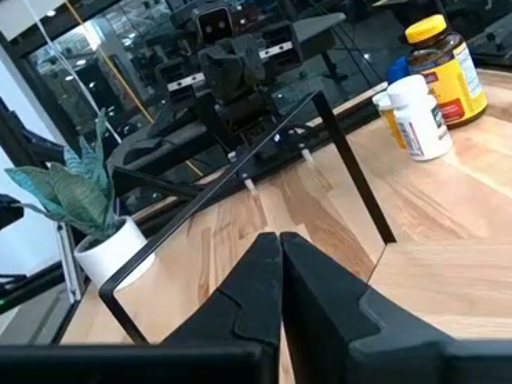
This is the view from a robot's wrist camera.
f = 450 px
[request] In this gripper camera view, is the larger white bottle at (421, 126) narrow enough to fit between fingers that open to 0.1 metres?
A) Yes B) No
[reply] A)
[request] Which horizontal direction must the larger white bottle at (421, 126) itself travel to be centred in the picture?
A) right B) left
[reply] B)
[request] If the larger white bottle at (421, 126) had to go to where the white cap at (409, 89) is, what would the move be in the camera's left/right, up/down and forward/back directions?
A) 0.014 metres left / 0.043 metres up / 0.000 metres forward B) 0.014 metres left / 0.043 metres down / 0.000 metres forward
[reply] A)
